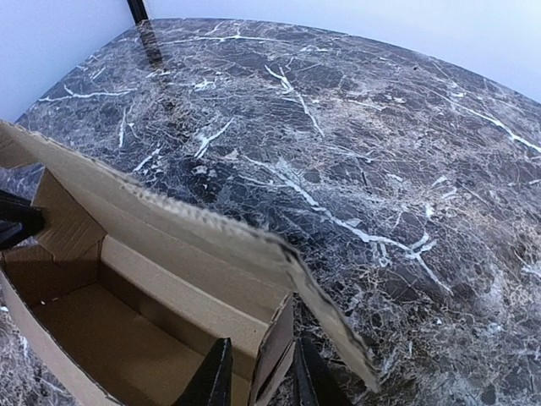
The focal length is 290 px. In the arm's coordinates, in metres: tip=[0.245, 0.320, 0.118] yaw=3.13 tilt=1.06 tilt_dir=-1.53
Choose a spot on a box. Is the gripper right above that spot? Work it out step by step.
Box: pixel (136, 277)
Going straight down, the gripper lands at: (278, 366)
Error right in the picture ≈ -0.100 m
Error up in the picture ≈ 0.057 m
Picture right, in the arm's axes = (cos(yaw), sin(yaw)) = (cos(3.13), sin(3.13)) = (-1.000, 0.012)
Picture up, in the arm's axes = (-sin(yaw), cos(yaw)) = (-0.012, -1.000)
Move = error right × picture right + error up × picture up = -0.100 × (-1.000, 0.012) + 0.057 × (-0.012, -1.000) = (0.099, -0.058) m
New position = tip + move = (0.245, 0.320) + (0.099, -0.058) = (0.344, 0.262) m
Distance to move = √(0.099² + (-0.058)²) = 0.115 m
Lined up (within 0.02 m)? 0.115 ≥ 0.02, so no
